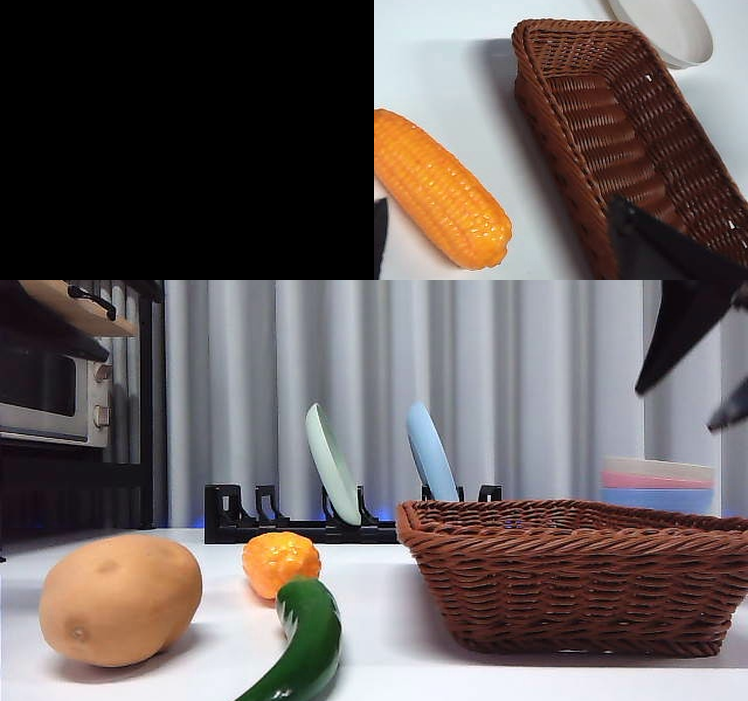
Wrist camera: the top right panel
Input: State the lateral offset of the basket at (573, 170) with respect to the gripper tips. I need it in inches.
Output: right by 2.2 inches
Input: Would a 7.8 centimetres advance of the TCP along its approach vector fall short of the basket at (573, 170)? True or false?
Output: true
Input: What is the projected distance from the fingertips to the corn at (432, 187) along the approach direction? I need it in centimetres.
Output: 14.7 centimetres
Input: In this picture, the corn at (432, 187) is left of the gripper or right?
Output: left
